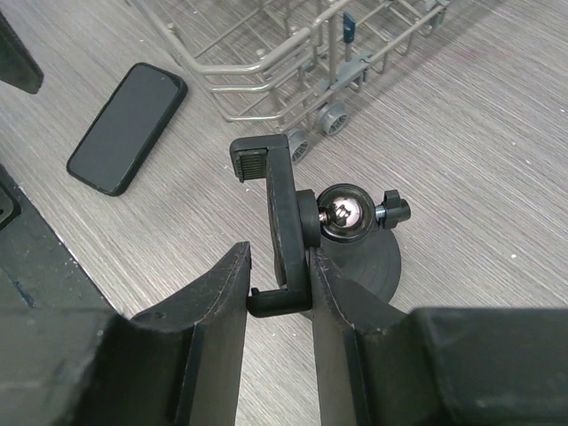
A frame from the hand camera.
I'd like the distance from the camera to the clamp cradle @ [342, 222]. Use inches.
roughly 6.1 in
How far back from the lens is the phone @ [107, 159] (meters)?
roughly 0.366 m
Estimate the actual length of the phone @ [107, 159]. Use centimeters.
roughly 15.0 cm
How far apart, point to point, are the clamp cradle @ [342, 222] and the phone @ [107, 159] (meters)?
roughly 0.307 m
